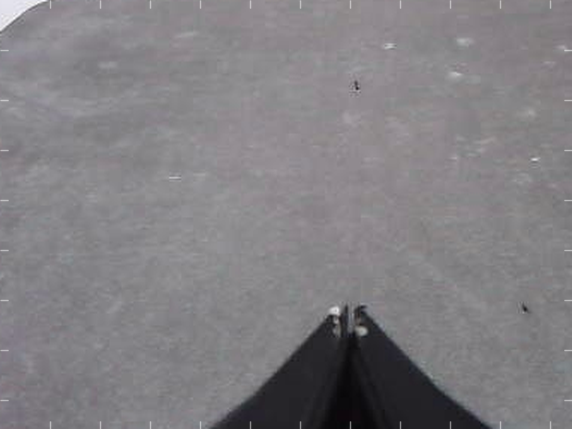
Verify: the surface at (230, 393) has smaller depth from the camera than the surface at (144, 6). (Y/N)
Y
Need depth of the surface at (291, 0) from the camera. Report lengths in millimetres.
~705 mm
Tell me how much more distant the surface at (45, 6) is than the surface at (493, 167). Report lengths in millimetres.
~355 mm
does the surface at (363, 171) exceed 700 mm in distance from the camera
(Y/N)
N
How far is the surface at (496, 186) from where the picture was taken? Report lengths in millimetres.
~382 mm
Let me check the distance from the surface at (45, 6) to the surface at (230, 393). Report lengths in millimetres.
~606 mm
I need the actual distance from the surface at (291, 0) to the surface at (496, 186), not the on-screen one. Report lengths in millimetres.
~401 mm
